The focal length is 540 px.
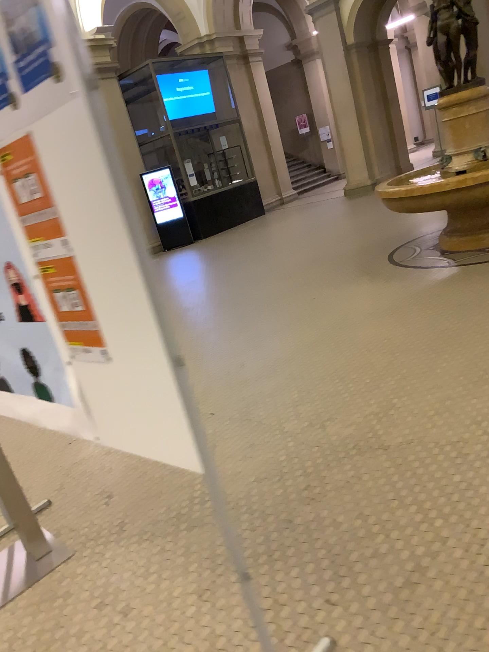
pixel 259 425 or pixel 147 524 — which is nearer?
pixel 147 524

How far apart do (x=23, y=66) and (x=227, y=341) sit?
11.7 feet

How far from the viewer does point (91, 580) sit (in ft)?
7.23

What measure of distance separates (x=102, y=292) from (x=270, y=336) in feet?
10.8

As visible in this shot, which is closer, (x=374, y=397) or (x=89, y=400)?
(x=89, y=400)

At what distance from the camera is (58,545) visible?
8.18ft

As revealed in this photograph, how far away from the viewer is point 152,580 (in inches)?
83.0

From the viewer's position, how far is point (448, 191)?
497 centimetres

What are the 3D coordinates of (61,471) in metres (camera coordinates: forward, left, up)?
(3.21, 1.08, -0.90)

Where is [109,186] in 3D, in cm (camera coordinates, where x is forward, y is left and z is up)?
(114, 28, 28)

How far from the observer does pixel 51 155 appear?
4.07 feet

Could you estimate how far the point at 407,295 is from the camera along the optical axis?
463 centimetres

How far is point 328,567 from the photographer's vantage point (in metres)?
1.92

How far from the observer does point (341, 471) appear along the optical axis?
247 cm

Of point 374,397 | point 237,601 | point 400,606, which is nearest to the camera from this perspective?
point 400,606

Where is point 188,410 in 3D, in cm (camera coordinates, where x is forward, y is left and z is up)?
(129, 13, -22)

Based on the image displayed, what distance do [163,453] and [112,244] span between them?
21.6 inches

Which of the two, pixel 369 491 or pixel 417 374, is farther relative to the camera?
pixel 417 374

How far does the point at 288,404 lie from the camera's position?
10.7 ft

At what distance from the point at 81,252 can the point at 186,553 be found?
1441 millimetres

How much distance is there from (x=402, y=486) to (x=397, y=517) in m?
0.19

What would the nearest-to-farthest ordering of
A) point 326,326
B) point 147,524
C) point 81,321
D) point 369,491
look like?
point 81,321 < point 369,491 < point 147,524 < point 326,326

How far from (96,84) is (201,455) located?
866 millimetres
